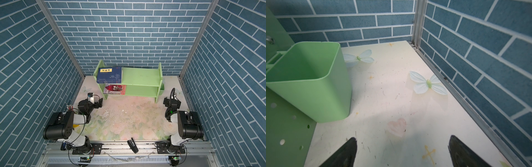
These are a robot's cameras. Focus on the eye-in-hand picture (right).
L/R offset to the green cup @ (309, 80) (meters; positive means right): -0.10
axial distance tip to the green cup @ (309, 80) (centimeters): 3
